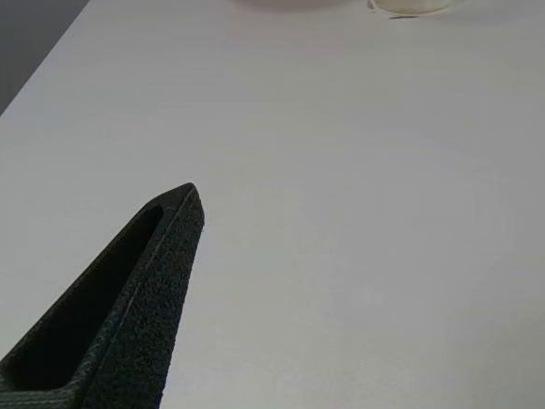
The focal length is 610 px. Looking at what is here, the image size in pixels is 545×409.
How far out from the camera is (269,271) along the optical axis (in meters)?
0.289

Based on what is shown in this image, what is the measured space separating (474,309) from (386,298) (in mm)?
38

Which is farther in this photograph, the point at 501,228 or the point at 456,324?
the point at 501,228

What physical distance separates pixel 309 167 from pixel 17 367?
0.865 ft

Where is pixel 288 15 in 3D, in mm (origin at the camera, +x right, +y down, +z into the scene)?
(14, -145, 477)

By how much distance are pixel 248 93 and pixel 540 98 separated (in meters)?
0.185

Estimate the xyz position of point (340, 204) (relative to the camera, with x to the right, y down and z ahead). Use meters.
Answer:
(0.036, 0.000, 0.311)

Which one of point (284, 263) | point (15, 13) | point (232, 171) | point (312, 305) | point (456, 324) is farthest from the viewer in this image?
point (15, 13)

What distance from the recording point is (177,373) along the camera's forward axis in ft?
0.852

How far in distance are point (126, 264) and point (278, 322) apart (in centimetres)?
17.2

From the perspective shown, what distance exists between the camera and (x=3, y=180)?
39.3 cm

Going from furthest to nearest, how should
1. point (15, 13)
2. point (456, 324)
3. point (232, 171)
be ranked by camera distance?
point (15, 13) → point (232, 171) → point (456, 324)

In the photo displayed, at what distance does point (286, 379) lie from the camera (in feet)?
0.801

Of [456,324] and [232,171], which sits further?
[232,171]

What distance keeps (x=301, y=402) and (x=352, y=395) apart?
0.020 meters

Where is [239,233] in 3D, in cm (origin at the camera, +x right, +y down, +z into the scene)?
(-1.5, 1.5, 31.2)

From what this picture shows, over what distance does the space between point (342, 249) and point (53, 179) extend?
7.33 inches

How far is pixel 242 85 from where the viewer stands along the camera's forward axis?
416mm

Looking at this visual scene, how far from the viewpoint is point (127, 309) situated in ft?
0.297

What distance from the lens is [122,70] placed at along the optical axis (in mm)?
463

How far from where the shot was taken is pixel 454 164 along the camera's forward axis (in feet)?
1.028

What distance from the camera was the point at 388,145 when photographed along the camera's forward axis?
0.338m
